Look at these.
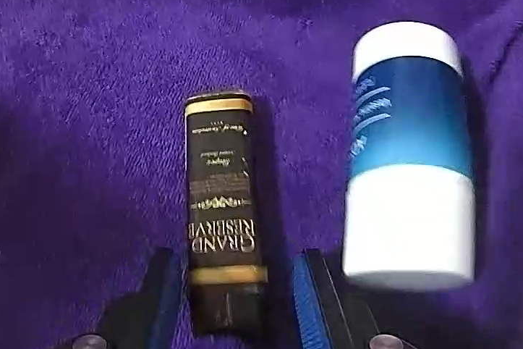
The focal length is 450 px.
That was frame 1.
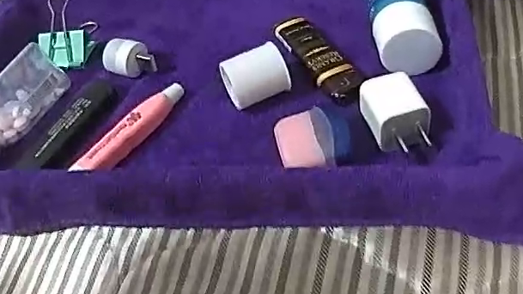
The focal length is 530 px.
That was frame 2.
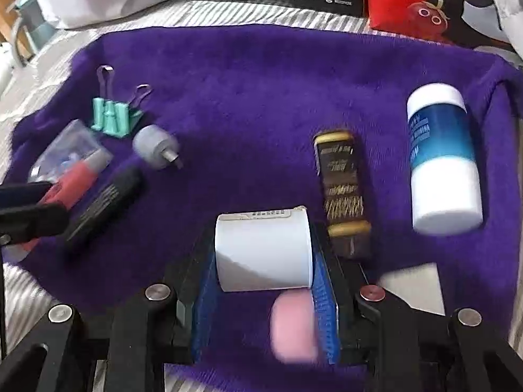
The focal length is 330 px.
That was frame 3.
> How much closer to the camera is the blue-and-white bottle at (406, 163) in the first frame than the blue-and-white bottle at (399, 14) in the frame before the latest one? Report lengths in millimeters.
172 mm
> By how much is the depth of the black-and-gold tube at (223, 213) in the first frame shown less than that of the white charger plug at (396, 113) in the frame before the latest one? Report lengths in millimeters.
118 mm
